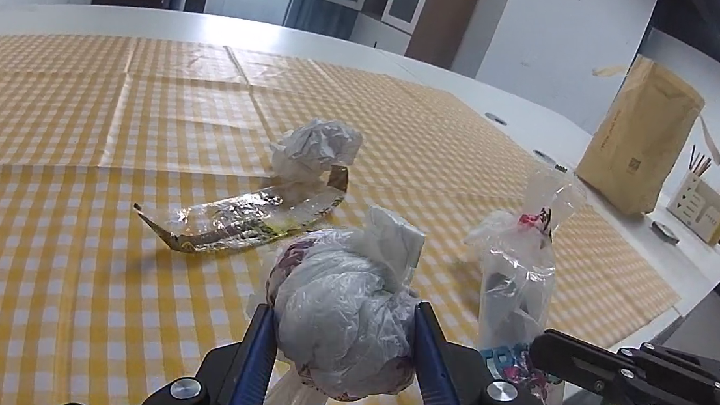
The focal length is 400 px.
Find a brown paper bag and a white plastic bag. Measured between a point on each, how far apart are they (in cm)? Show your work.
Brown paper bag: at (628, 160), depth ≈ 67.6 cm
White plastic bag: at (338, 295), depth ≈ 10.9 cm
Gap across the image ≈ 61.9 cm
Depth gap = 67.6 - 10.9 = 56.7 cm
Total distance = √(gap across the image² + depth gap²) = √(61.9² + 56.7²) = 83.9 cm
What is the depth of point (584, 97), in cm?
273.9
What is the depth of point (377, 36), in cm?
262.7
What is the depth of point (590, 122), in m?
2.940
